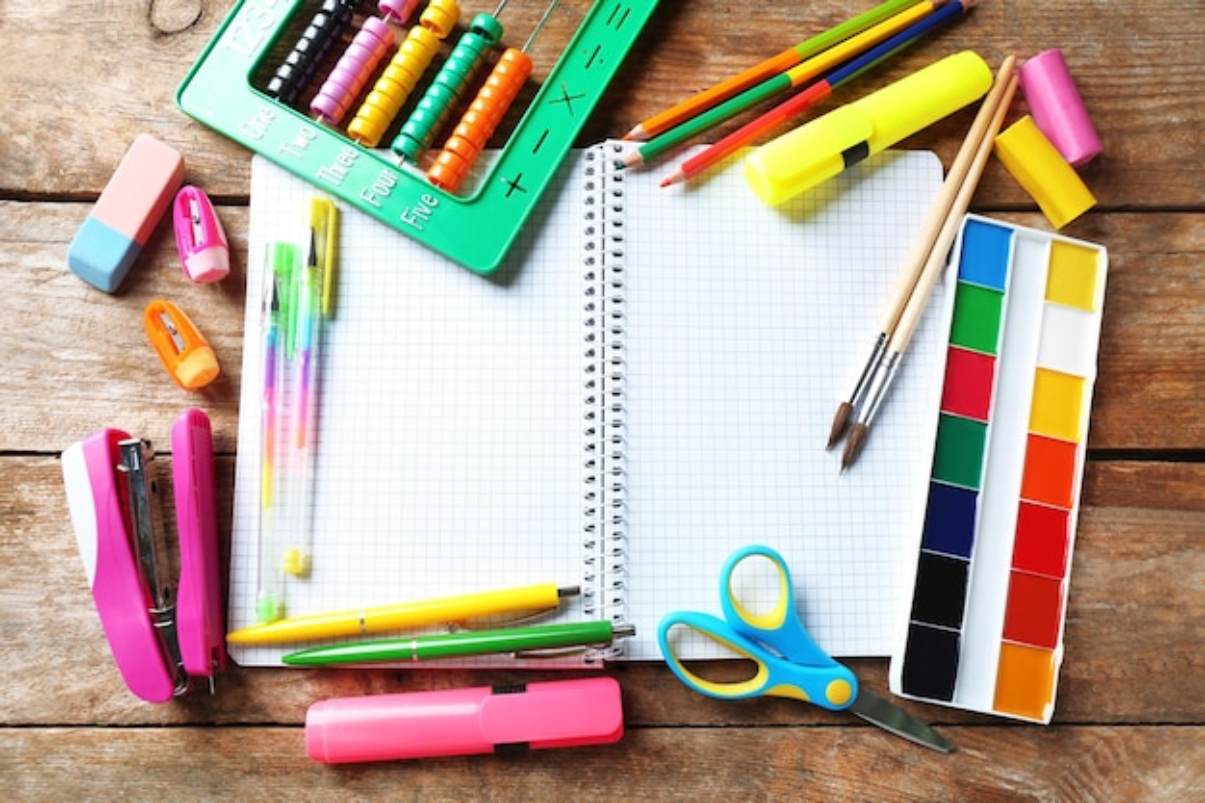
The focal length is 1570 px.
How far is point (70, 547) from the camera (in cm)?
63.5
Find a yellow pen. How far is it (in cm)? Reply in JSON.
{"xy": [403, 615], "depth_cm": 62.7}
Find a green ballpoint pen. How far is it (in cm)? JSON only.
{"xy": [462, 646], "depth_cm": 62.2}
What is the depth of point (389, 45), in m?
0.667
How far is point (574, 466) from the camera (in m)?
0.648
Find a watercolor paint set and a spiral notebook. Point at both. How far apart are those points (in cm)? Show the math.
Watercolor paint set: at (1003, 472), depth ≈ 65.2 cm
Spiral notebook: at (611, 403), depth ≈ 65.2 cm
Offset across the image ≈ 16.6 cm
Depth offset = 65.2 − 65.2 = 0.0 cm
Total distance = √(offset across the image² + depth offset²) = √(16.6² + 0.0²) = 16.6 cm
